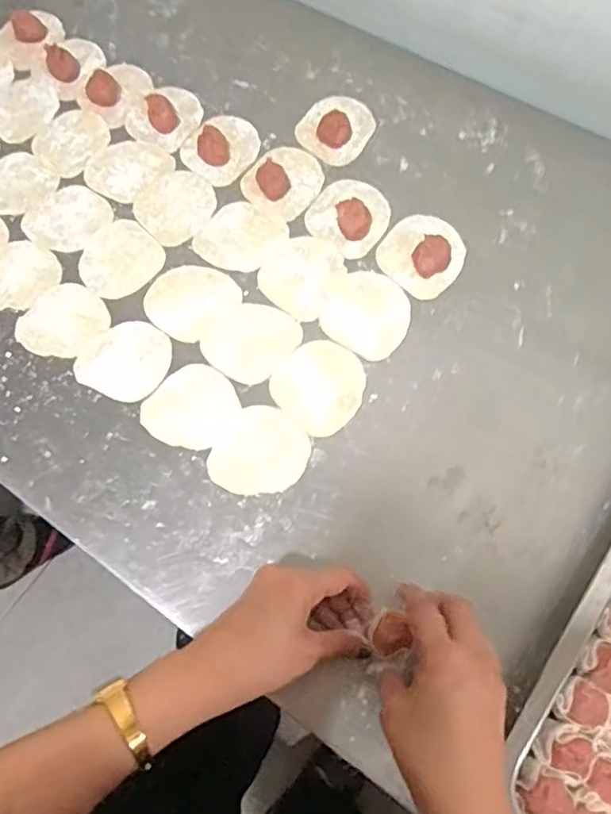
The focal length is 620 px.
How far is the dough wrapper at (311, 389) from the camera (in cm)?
52.7
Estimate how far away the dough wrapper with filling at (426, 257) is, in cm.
57.0
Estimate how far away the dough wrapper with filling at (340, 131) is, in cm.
63.8
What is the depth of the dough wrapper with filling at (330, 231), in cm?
58.6
